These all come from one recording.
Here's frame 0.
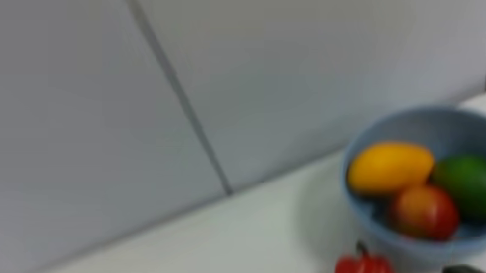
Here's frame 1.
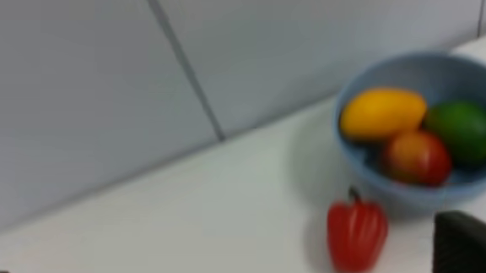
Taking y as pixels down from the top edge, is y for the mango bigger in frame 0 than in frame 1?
yes

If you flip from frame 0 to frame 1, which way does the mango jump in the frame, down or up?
up

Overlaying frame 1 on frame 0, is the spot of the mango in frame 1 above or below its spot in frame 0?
above

